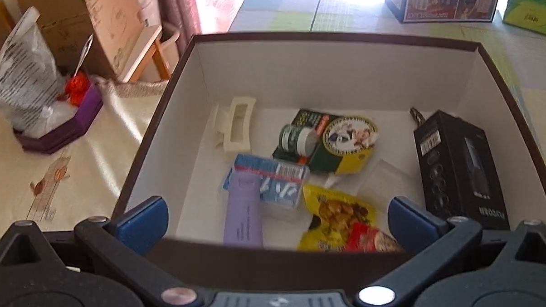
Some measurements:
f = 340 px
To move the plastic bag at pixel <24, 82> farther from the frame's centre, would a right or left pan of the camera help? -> right
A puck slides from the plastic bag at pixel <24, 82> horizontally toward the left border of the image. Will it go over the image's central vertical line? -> no
